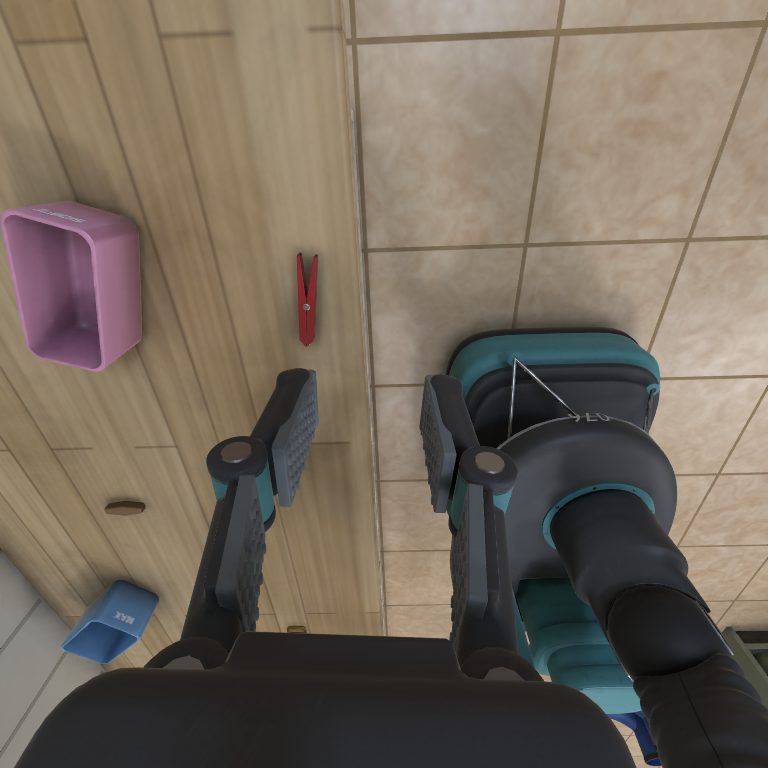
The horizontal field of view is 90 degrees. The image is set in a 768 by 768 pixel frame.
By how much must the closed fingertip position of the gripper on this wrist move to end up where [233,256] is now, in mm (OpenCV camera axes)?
(-105, -106, 146)

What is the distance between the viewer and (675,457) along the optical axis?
1030 mm

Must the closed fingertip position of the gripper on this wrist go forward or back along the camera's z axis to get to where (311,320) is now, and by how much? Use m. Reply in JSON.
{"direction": "forward", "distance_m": 0.162}

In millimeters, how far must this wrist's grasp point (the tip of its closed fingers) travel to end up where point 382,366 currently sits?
757

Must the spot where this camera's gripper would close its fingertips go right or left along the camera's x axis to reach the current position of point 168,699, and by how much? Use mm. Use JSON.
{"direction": "left", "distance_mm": 20}

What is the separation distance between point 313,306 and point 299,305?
0.011 meters

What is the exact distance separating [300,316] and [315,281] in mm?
30

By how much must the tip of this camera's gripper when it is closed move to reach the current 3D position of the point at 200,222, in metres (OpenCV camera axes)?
(-0.123, -0.126, 0.134)

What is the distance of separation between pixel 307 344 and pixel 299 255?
0.069m

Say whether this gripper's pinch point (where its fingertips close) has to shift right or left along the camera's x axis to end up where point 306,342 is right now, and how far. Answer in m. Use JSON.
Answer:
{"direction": "left", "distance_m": 0.057}

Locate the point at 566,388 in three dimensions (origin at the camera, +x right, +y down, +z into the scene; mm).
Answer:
(336, 8, 709)

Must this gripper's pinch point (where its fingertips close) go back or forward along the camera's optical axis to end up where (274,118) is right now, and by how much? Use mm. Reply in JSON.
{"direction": "forward", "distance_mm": 103}

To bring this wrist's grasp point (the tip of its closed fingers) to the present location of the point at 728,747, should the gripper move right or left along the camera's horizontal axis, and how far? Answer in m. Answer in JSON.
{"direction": "right", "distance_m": 0.299}

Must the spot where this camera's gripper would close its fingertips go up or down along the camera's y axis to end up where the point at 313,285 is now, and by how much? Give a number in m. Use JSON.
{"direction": "up", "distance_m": 0.086}

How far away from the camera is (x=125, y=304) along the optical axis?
27.5cm

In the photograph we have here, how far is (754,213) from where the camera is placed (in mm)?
719

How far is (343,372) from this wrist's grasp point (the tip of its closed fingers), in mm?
200

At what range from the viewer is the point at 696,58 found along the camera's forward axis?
60.4cm

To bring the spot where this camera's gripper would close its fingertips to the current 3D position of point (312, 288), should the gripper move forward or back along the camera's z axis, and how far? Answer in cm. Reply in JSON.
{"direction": "forward", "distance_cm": 14.9}

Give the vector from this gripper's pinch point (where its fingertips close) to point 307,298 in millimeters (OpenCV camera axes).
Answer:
(-52, -77, 153)
